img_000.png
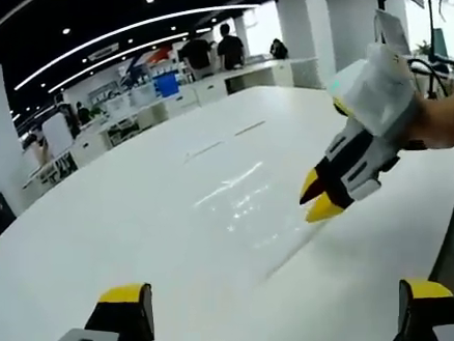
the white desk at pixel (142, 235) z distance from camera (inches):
14
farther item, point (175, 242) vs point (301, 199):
point (175, 242)
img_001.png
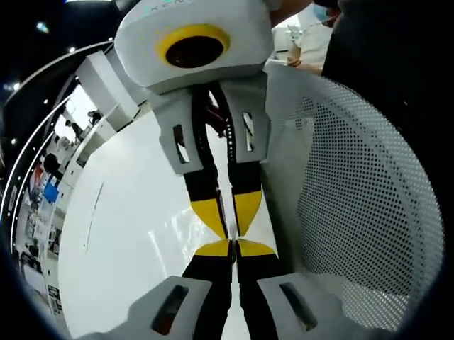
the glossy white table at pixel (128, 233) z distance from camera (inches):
10
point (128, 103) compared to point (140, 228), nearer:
point (140, 228)
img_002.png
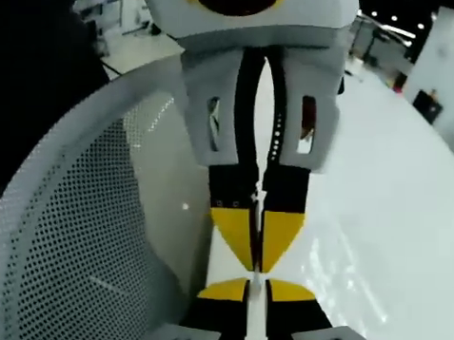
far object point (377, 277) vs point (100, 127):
point (377, 277)
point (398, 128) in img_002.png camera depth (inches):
21
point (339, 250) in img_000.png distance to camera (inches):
9
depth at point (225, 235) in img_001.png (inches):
5
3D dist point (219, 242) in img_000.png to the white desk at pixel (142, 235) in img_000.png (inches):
6
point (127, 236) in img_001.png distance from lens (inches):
10
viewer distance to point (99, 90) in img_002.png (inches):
5
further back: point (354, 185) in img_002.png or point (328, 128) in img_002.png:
point (354, 185) in img_002.png
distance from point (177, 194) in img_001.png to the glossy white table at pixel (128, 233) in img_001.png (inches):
6
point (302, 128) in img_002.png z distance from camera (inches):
3
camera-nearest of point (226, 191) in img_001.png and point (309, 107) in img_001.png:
point (309, 107) in img_001.png
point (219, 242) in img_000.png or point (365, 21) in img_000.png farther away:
point (365, 21) in img_000.png
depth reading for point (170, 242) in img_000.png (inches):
13
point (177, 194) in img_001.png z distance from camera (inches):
11
